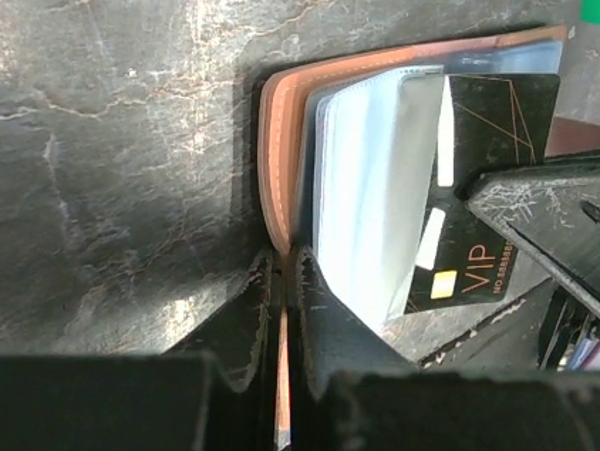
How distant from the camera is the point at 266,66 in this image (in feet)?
0.41

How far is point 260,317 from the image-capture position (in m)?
0.10

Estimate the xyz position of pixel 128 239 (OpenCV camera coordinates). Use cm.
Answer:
(-3.6, 0.3, 11.8)

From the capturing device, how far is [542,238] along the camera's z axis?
0.602ft

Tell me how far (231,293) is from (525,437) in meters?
0.12

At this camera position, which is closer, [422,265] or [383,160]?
[383,160]

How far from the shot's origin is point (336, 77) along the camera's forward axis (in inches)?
5.51

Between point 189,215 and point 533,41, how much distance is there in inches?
5.95

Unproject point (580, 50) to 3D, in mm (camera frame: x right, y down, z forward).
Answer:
(130, -81, 253)

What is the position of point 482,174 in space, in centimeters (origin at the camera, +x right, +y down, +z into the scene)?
(5.9, -1.7, 18.1)

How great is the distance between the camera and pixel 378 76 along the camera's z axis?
0.483 feet

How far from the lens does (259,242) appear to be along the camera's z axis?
0.485ft

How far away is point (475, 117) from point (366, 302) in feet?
0.22

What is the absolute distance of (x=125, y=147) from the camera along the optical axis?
108 millimetres

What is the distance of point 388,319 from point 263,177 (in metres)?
0.08

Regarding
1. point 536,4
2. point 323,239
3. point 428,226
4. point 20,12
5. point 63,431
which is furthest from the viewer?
point 536,4

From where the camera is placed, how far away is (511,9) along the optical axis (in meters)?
0.19

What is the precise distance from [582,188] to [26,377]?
6.94 inches

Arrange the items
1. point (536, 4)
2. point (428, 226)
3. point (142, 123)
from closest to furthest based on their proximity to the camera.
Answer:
point (142, 123), point (428, 226), point (536, 4)

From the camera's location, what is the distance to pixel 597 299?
18.6 centimetres

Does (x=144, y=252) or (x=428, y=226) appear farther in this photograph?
(x=428, y=226)

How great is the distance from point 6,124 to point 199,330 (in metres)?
0.05
